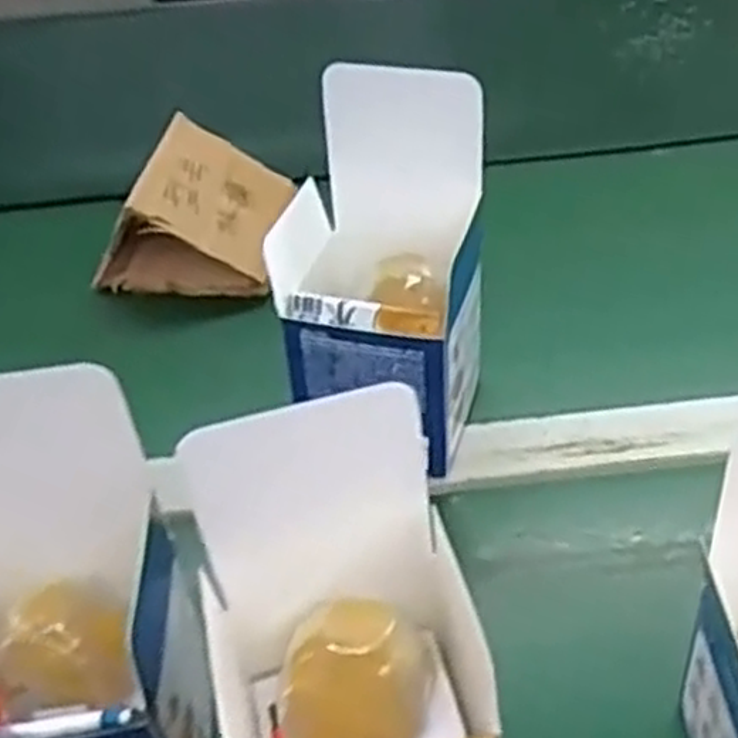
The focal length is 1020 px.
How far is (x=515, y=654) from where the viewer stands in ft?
1.453

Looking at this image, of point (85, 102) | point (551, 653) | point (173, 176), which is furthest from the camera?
point (85, 102)

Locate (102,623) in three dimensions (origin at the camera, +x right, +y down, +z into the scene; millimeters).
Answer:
(-99, 96, 395)

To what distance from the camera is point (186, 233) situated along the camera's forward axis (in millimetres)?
643

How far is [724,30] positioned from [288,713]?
710mm

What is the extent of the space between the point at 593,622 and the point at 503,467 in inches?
4.37

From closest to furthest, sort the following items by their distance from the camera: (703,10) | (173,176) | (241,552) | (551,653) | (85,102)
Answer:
(241,552) < (551,653) < (173,176) < (703,10) < (85,102)

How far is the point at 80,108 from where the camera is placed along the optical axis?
1.144 m

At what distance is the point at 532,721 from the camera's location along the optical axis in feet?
1.431

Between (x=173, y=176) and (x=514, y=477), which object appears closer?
(x=514, y=477)

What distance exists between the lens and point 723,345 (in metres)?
0.672

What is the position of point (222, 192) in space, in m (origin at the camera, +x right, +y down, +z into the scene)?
(-0.096, -0.116, 0.678)

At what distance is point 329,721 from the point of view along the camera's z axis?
36.8 cm

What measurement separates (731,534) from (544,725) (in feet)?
0.452

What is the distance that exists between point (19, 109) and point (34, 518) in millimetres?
866

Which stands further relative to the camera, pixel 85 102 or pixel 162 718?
pixel 85 102

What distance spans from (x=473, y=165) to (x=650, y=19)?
0.462 m

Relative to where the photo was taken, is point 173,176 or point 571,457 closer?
point 571,457

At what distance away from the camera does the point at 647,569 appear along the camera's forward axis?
481 mm

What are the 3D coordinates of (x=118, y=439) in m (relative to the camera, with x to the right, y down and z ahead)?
(-0.090, 0.025, 0.377)

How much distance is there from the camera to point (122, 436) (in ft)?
1.239

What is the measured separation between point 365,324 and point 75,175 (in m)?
0.848

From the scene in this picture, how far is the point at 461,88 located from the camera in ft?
1.569
